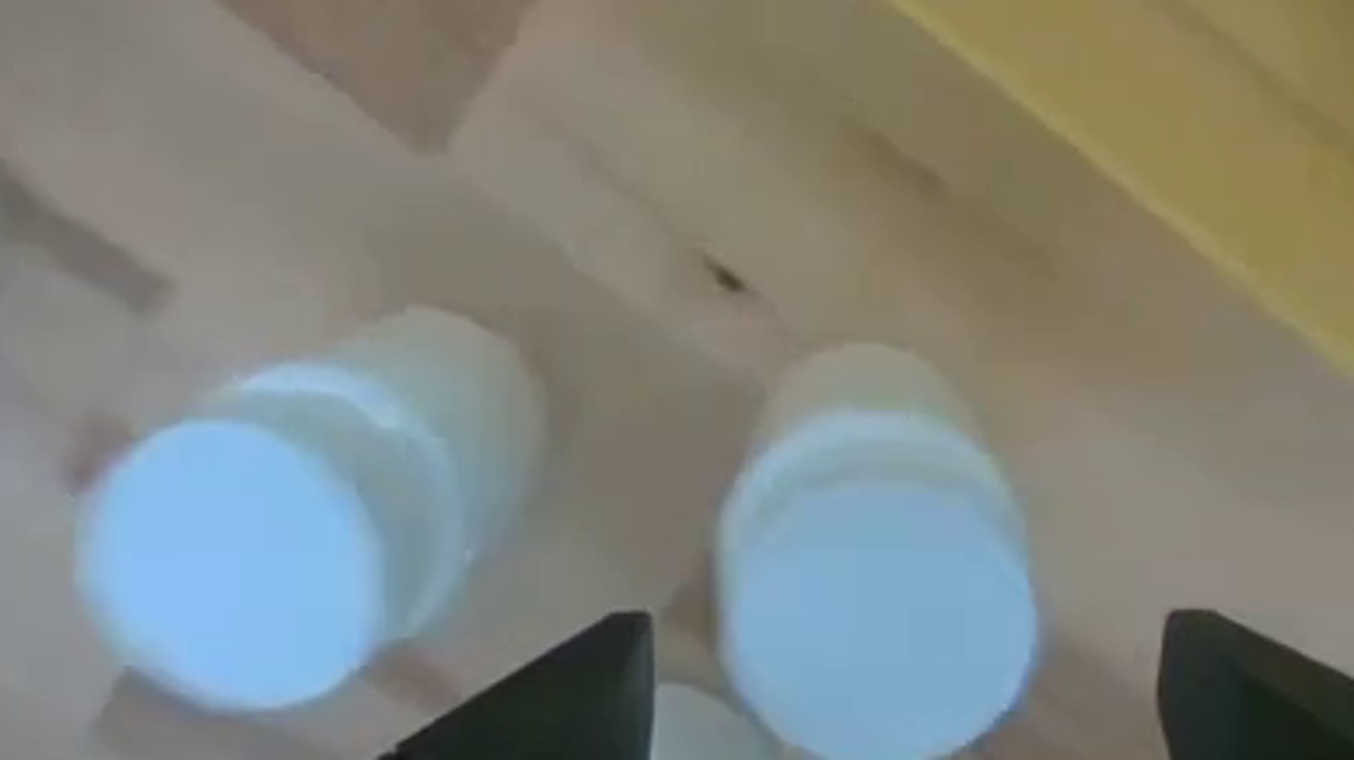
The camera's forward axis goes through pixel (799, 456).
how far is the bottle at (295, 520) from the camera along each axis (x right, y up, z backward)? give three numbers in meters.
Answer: (-0.057, -0.007, -0.127)
